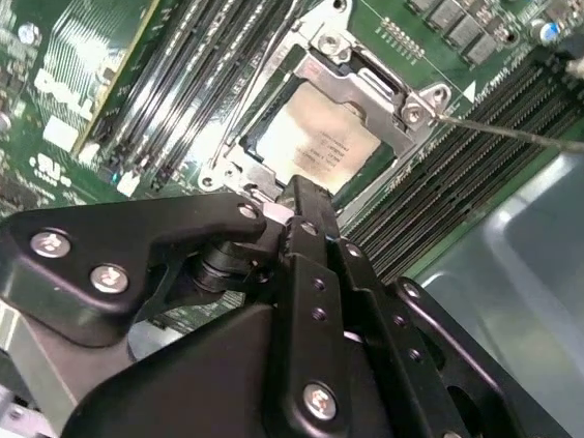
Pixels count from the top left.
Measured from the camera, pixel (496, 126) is 18.1 cm away.
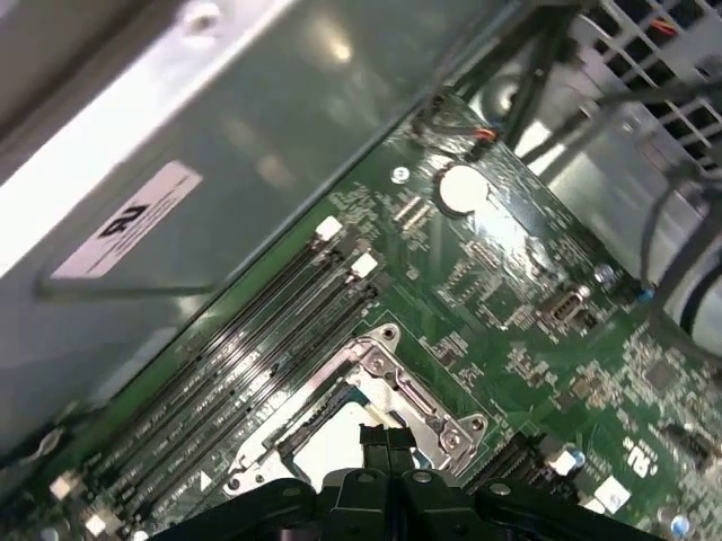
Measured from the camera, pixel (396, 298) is 19.7 cm away.
